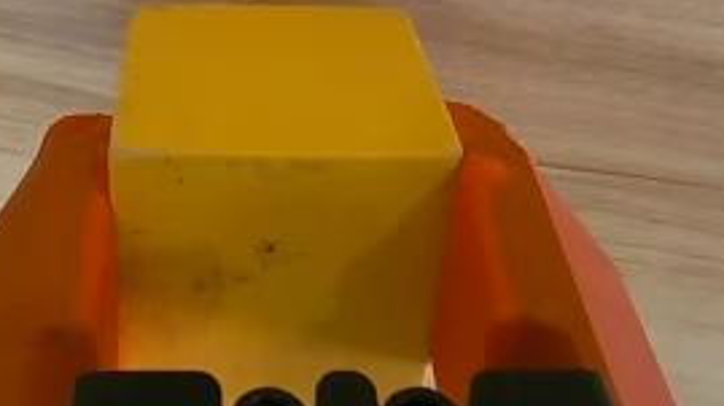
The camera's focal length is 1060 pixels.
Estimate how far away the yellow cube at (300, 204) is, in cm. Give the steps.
True size: about 3.9 cm
Edges: (114, 204), (448, 204)
Size in pixels = 448 - 114 = 334 px
Distance from the camera = focal length * true size / size in pixels = 1060 * 3.9 / 334 = 12.4 cm
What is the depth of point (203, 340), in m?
0.136
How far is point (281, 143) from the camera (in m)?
0.122
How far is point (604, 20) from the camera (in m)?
0.170
